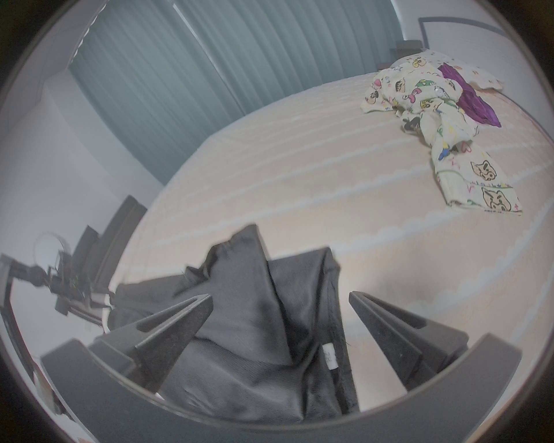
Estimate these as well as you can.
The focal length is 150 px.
**Question:** How far from the camera would you say point (150, 178) is, in cm? A rough figure will do. Say it as you would aloud.
**Answer:** one hundred seventy centimetres

**Question:** dist point (271, 324) to point (190, 238), in cm? A rough figure will do. Say it as you would aloud.
**Answer:** twenty-four centimetres

**Question:** How big is the depth gap between point (147, 162) and point (196, 300), in cm? A rough figure will do. Say it as you would aloud.
**Answer:** one hundred fifty-one centimetres

**Question:** If I'm looking through this camera, how far away is point (271, 324), in cm? A rough figure will do. Say it as you would aloud.
**Answer:** eleven centimetres

**Question:** Measure point (150, 178) to point (147, 162), straight line. Use cm. A rough figure will do. Say it as you would aloud.
**Answer:** twenty-three centimetres

**Question:** What is the distance between point (345, 234) and point (355, 289), measured point to point, in cm? A rough figure will do. Say it as you would aloud.
**Answer:** six centimetres

**Question:** Depth-wise, point (355, 289) or point (190, 238): which comes first?
**Answer:** point (355, 289)

